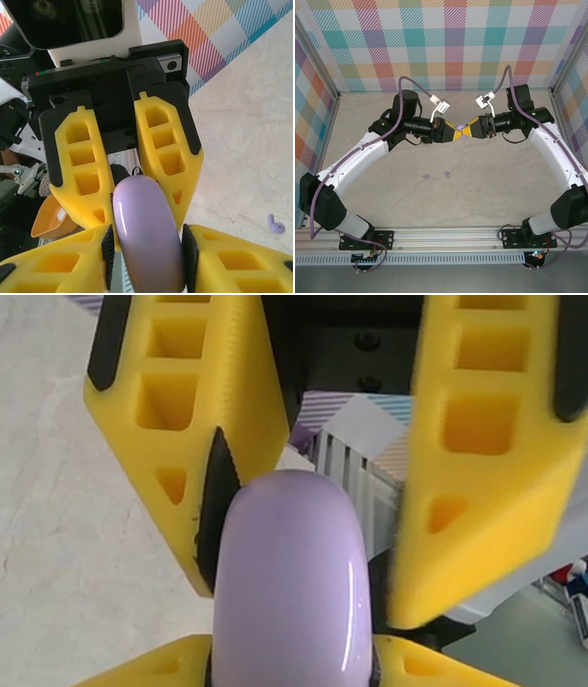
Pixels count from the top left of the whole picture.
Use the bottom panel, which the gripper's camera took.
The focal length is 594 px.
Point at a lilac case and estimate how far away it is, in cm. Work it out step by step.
Position in the image: (288, 629)
Edge pixels: (213, 639), (373, 639)
Apparent size = 373 - 213 = 160 px
Physical size: about 1.9 cm
Distance from the camera = focal length * physical size / apparent size = 594 * 1.9 / 160 = 7.1 cm
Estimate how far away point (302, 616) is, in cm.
6.6
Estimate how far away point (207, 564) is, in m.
0.091
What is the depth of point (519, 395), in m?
0.086
